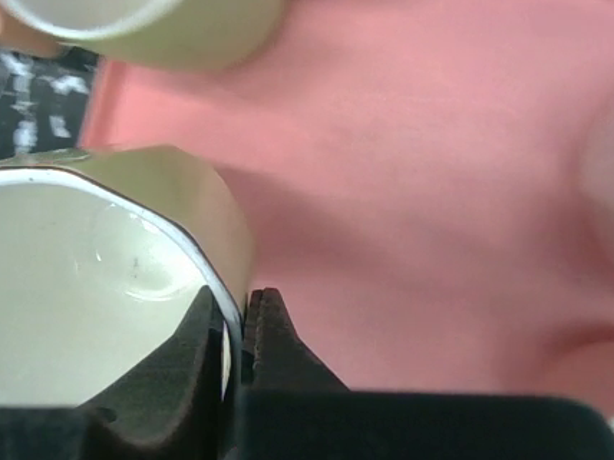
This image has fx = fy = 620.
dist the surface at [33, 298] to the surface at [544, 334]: 18.5 centimetres
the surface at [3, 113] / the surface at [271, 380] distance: 26.7 centimetres
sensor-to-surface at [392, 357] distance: 25.8 centimetres
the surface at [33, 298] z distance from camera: 16.3 centimetres
